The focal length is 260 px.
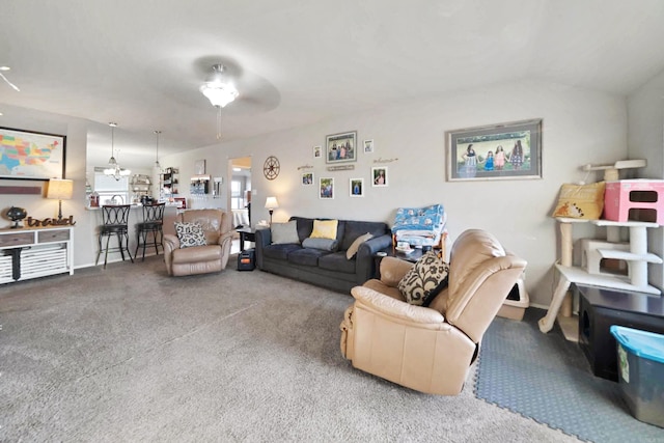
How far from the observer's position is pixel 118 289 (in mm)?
3342

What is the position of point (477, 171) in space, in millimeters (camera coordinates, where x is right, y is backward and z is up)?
(1710, -3107, 584)

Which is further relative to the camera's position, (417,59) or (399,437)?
(417,59)

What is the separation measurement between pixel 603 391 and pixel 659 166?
5.67ft

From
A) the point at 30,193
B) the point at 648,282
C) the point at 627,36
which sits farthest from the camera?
the point at 30,193

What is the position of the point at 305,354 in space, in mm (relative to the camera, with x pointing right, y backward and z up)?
(-199, -1989, -997)

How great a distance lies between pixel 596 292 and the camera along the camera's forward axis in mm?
1996

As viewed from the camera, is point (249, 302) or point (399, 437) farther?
point (249, 302)

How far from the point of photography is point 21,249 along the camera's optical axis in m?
3.61

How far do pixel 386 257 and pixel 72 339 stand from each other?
2.75 m

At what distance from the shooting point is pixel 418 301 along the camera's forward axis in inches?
70.6

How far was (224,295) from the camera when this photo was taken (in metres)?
3.18

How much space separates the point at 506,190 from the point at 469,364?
7.30ft

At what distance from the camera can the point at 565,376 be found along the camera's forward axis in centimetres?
176

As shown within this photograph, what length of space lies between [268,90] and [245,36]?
109 centimetres

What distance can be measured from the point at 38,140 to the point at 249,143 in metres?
3.16

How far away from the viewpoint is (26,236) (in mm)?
3555

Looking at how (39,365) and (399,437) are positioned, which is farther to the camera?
(39,365)

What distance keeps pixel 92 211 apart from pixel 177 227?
6.28ft

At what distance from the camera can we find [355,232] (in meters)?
3.84

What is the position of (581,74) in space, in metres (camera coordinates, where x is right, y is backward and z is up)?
(2.27, -2.41, 1.34)

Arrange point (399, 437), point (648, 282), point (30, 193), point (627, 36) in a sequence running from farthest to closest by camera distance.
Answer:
point (30, 193) > point (648, 282) > point (627, 36) > point (399, 437)

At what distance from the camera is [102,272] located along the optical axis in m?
4.15
